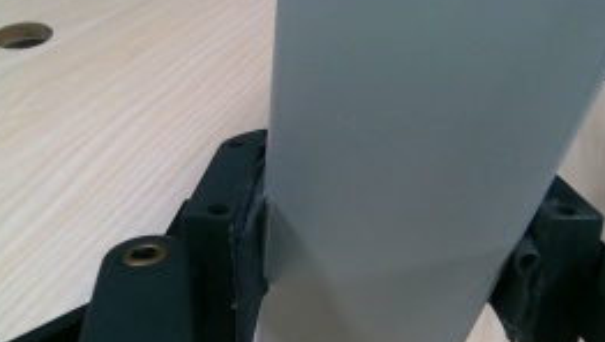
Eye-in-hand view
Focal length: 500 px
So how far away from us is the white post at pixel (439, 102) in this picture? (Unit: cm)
6.7 cm
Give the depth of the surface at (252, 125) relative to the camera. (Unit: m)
0.385 m
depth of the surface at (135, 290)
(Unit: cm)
6.6 cm
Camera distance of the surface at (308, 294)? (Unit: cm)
9.3 cm
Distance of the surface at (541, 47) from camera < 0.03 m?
No
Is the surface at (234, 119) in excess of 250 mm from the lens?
Yes
